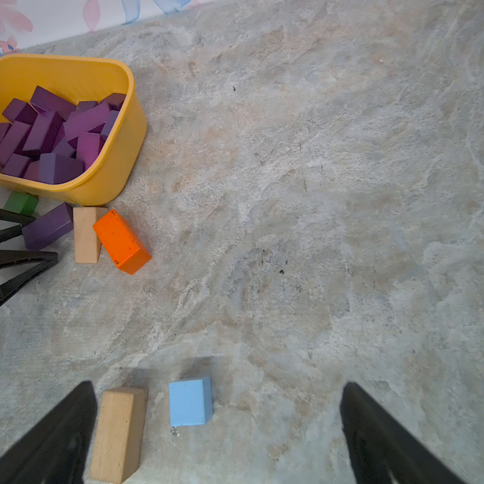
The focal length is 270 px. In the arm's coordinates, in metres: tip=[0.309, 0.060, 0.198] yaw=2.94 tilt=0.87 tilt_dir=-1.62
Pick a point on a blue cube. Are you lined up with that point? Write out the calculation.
Blue cube: at (190, 403)
Going straight down, the gripper lands at: (259, 374)
Gap right in the image ≈ -0.059 m
Gap up in the image ≈ -0.021 m
Image right, in the arm's axes = (cos(yaw), sin(yaw)) = (cos(2.94), sin(2.94)) = (-0.980, 0.200)
Image up, in the arm's axes = (-sin(yaw), cos(yaw)) = (-0.200, -0.980)
Move = gap right × image right + gap up × image up = -0.059 × (-0.980, 0.200) + (-0.021) × (-0.200, -0.980) = (0.062, 0.009) m
New position = tip + move = (0.309, 0.060) + (0.062, 0.009) = (0.371, 0.069) m
Length of the move = √(0.062² + 0.009²) = 0.063 m
Lined up (within 0.02 m)? 0.063 ≥ 0.02, so no
